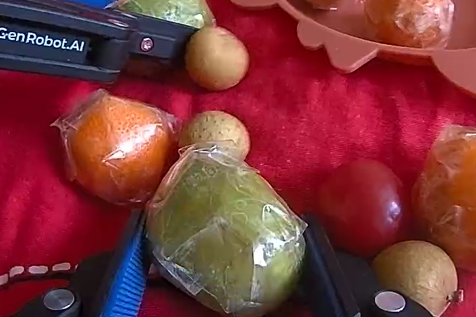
[request] Would denying that the red tomato at (363, 198) is to the right of the tan round fruit at (214, 59) be a mistake?
[reply] yes
[request] Dragging the red tomato at (363, 198) to the right in the image: away from the centre or toward the centre?
[reply] away from the centre
[request] Sorting objects by depth in ascending order, with depth measured from the camera, which comes last, the red tomato at (363, 198) or the tan round fruit at (214, 59)?
[reply] the tan round fruit
